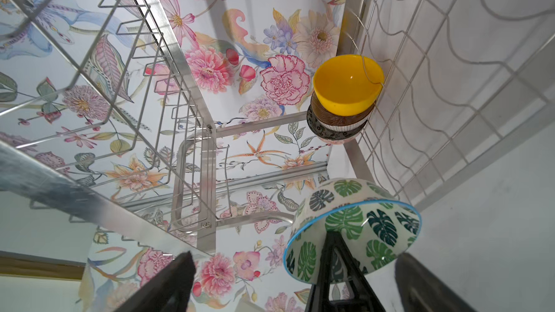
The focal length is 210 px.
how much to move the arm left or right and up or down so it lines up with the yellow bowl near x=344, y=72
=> right 88 millimetres / up 34 millimetres
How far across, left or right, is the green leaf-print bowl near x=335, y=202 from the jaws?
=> right 31 millimetres
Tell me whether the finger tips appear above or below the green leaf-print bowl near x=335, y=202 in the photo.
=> below
